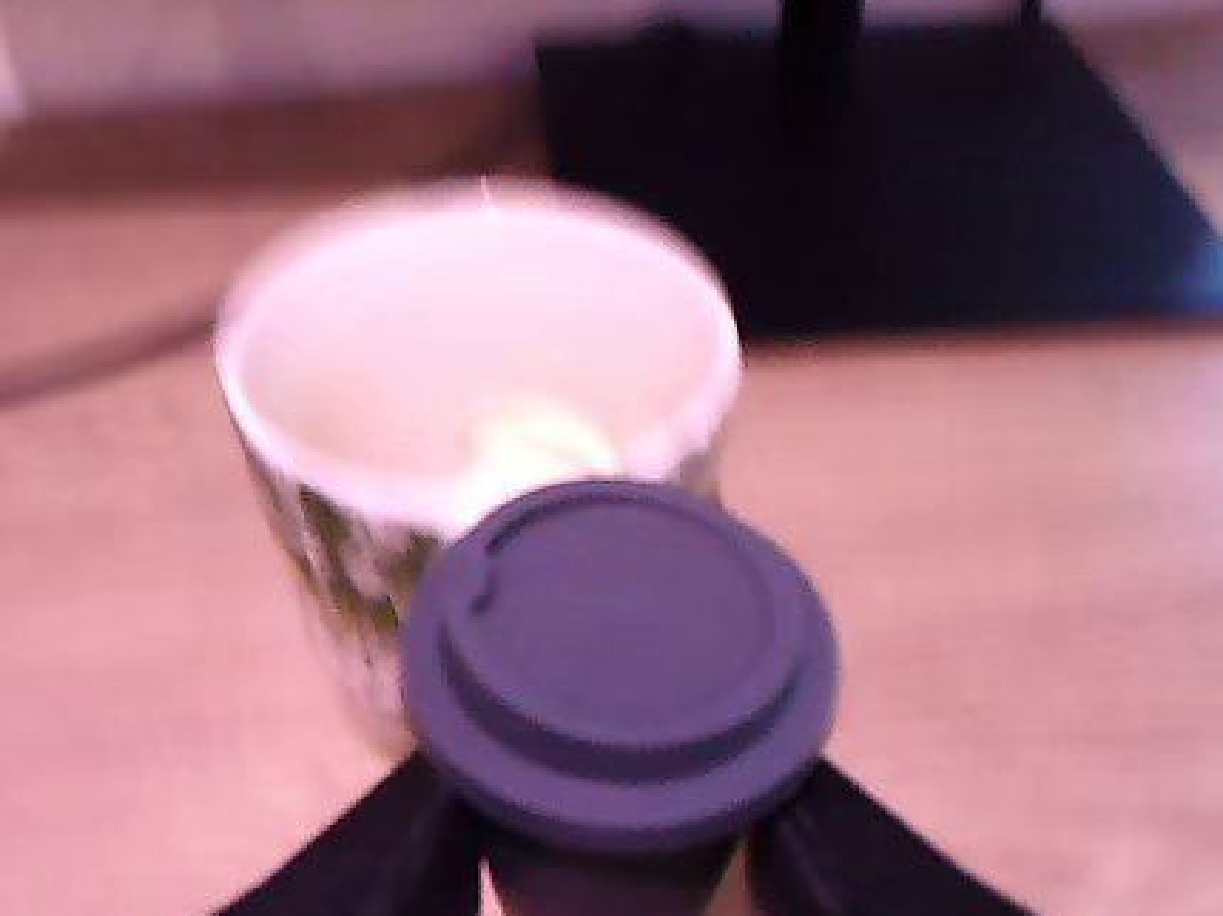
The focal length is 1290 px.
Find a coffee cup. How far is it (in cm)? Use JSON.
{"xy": [479, 405], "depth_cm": 25.9}
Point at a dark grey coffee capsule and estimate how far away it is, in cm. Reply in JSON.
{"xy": [624, 658], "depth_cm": 10.1}
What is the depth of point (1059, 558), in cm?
26.9
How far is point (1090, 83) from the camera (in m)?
0.399
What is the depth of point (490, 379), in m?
0.258
